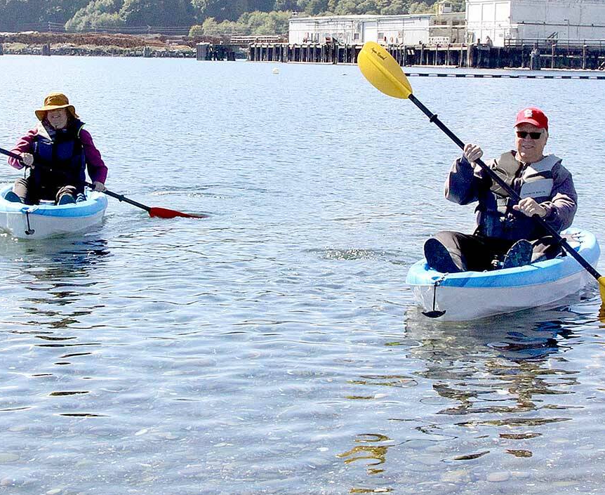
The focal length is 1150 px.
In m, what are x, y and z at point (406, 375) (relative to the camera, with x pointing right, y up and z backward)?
(0.93, -1.14, -10.29)

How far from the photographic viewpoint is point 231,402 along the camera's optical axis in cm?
932

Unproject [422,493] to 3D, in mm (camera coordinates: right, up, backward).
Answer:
(777, -1601, -7540)

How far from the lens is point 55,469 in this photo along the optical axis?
7754mm

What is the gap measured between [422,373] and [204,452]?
285cm

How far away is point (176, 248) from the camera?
16957 millimetres

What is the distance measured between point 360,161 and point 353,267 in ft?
54.6

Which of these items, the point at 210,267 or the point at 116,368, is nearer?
the point at 116,368

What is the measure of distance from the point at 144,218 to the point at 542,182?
9382 mm

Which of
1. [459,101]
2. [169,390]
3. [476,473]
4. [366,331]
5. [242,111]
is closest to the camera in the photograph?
[476,473]

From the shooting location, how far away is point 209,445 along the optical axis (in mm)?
8298

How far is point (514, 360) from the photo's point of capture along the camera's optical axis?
35.7 ft

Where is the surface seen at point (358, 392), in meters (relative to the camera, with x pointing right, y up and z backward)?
(0.47, -1.22, -9.73)

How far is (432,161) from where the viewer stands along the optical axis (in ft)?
107

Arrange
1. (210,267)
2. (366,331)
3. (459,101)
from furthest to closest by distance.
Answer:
(459,101) > (210,267) > (366,331)

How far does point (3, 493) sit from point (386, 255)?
9980 mm

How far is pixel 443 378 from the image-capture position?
1026 centimetres

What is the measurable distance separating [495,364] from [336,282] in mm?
4124

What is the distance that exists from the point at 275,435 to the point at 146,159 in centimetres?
2426

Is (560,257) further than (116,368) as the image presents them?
Yes

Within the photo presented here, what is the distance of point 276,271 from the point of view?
1530 cm

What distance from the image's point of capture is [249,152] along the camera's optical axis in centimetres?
3455

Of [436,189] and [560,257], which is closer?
[560,257]
